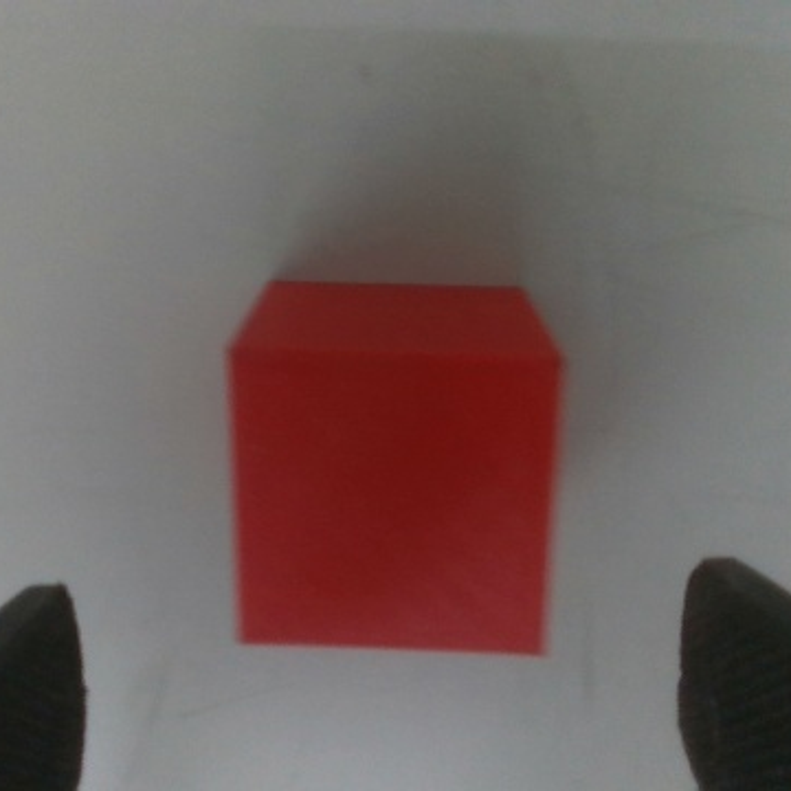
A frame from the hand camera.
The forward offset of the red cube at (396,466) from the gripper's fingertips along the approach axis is 0.028 meters.
